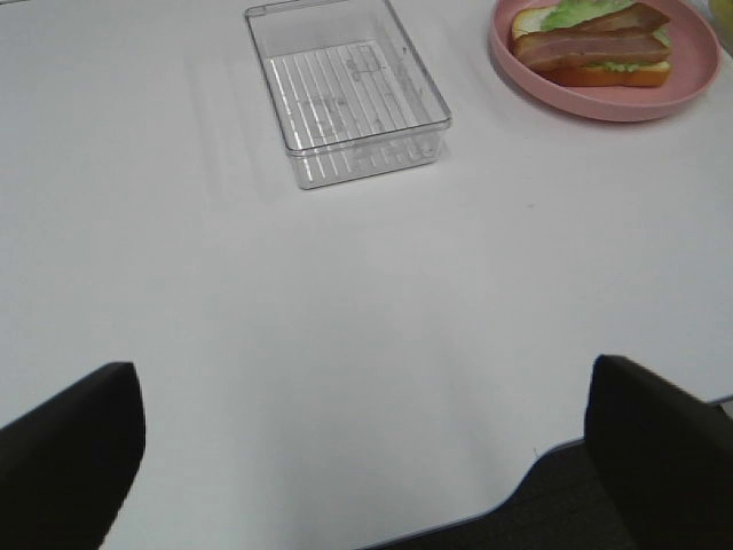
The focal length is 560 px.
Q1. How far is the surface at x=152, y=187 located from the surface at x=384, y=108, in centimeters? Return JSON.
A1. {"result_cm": 21.2}

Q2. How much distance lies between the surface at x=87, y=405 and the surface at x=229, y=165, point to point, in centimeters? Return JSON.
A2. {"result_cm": 39.2}

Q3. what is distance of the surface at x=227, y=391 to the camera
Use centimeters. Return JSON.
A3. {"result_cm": 36.1}

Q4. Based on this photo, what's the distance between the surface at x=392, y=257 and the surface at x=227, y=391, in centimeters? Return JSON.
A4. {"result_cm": 15.0}

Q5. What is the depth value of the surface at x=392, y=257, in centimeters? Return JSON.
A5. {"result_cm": 42.2}

